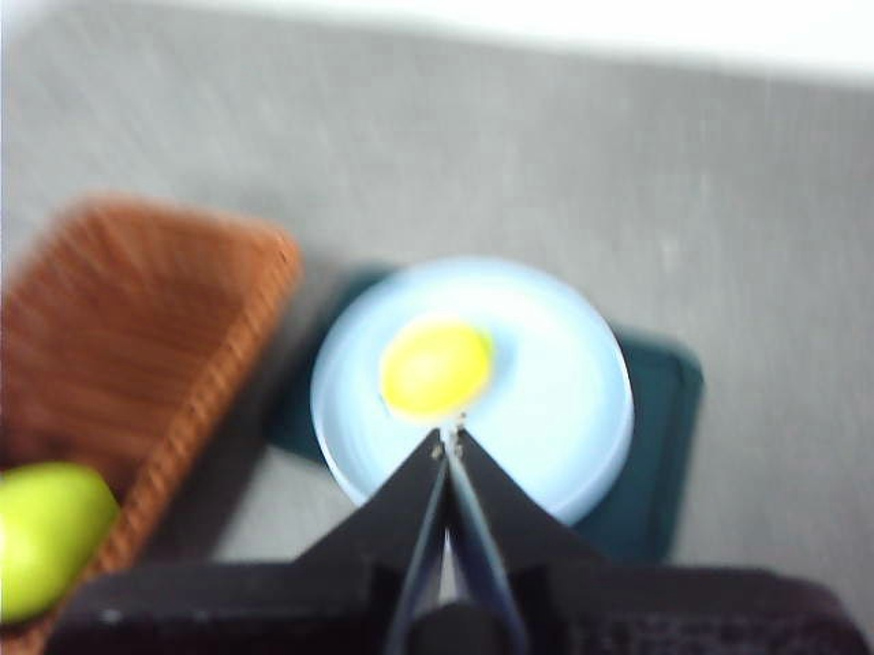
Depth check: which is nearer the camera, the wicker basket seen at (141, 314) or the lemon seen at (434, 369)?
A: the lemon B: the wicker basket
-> A
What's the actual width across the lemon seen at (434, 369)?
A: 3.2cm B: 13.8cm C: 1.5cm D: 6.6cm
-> D
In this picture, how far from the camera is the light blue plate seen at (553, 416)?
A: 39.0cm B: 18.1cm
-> A
